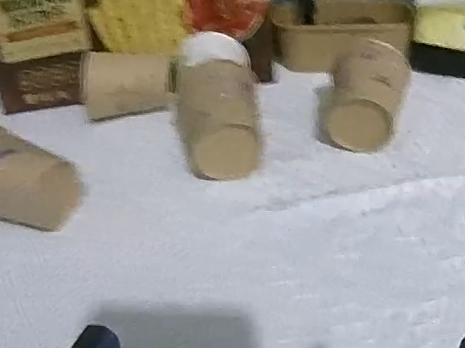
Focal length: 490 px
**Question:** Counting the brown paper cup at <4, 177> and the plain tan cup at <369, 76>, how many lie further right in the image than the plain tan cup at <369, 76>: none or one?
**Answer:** none

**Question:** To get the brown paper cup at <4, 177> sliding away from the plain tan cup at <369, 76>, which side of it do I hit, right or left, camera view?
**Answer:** right

